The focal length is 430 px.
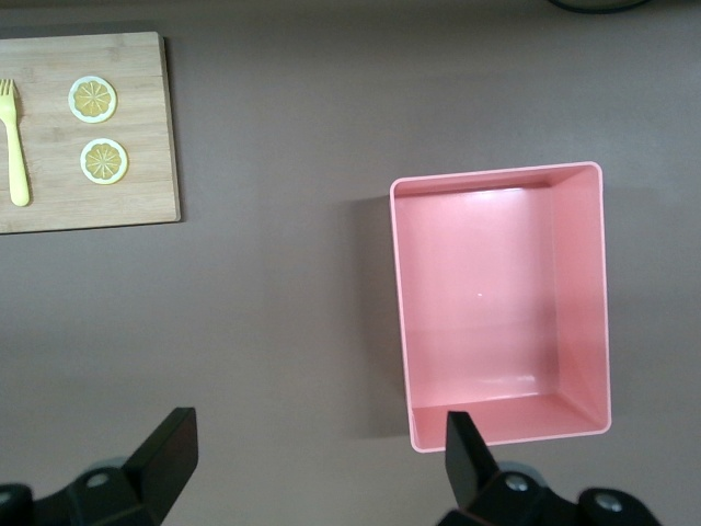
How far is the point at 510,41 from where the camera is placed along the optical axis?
0.55 m

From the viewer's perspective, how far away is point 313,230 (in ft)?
1.87

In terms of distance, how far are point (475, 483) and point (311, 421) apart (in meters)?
0.51

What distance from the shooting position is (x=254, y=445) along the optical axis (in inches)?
23.30

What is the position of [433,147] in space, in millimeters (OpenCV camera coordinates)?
(106, -156, 563)

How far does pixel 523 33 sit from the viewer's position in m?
0.55

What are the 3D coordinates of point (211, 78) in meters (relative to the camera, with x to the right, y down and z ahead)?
(-0.184, -0.243, 0.549)

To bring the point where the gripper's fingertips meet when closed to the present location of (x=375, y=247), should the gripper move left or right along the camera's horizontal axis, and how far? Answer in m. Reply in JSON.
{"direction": "right", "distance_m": 0.040}

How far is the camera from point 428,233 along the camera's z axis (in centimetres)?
57.2

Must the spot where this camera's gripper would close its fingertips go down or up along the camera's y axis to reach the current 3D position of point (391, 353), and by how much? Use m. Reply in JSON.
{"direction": "down", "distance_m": 0.062}

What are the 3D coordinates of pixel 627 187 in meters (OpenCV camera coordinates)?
(0.373, -0.105, 0.573)

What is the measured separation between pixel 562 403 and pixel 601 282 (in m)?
0.18

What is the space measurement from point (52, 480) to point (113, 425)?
118 millimetres

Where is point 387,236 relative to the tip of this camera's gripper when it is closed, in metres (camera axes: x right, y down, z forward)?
(0.056, -0.098, 0.408)

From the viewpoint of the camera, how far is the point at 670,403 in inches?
23.65

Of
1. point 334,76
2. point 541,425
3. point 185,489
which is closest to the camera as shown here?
point 541,425

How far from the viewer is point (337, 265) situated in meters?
0.57

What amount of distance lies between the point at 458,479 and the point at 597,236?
0.45 metres

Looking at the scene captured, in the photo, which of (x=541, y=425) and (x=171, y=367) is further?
(x=171, y=367)

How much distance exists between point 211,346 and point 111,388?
0.500 ft

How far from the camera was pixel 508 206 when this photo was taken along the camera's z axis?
1.876 ft

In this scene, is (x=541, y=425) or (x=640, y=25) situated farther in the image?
(x=640, y=25)

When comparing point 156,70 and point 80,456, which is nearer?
point 156,70

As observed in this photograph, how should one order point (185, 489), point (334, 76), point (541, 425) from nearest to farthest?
1. point (541, 425)
2. point (334, 76)
3. point (185, 489)

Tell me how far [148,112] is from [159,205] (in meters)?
0.12

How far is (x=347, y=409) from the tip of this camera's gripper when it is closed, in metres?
0.45

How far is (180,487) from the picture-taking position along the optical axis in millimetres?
133
